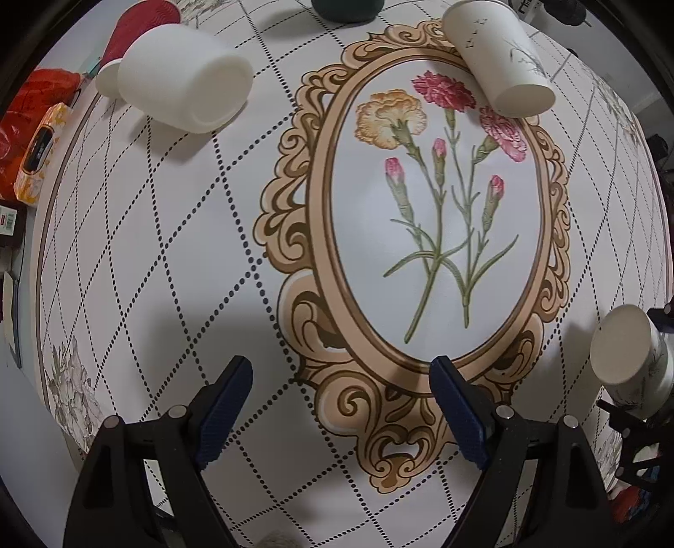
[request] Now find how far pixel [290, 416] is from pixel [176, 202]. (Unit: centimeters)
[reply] 15.8
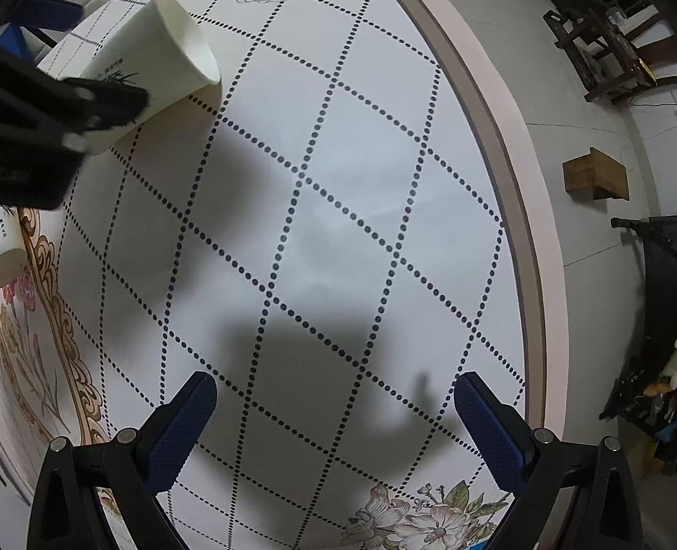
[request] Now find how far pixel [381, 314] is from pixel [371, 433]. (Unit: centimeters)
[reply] 7.4
